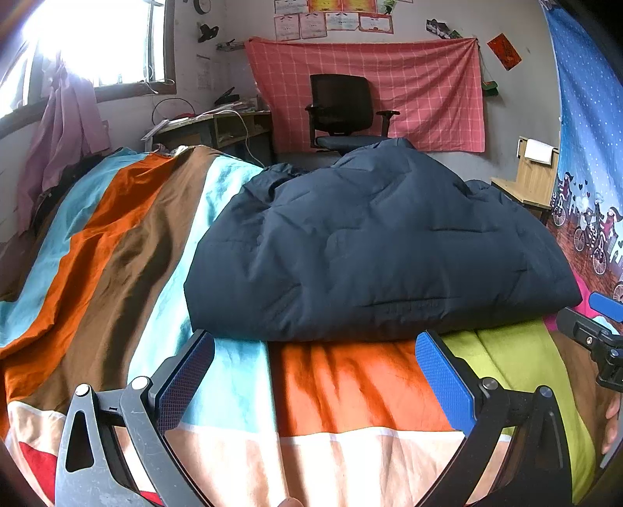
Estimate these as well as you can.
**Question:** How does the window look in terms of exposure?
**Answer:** The window is overexposed, with bright daylight washing out most of the view outside.

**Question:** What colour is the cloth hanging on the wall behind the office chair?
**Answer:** It is a pinkish red with a pale grid pattern.

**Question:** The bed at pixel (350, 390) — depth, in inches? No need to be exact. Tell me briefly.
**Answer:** About 8 inches from the camera.

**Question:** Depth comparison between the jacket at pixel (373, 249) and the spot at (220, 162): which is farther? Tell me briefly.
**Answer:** That would be the spot at (220, 162).

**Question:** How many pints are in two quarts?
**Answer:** Four pints

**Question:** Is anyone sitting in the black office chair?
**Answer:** No, the office chair is empty.

